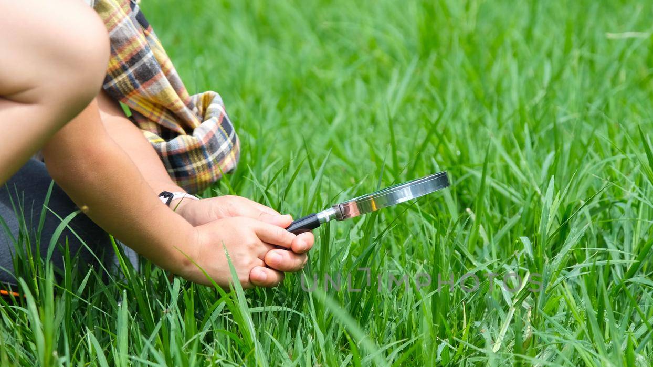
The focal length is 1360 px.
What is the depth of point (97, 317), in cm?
119.7
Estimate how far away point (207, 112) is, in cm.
139.6
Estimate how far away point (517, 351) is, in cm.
112.8
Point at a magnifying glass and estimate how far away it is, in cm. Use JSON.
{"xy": [373, 201], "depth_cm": 115.1}
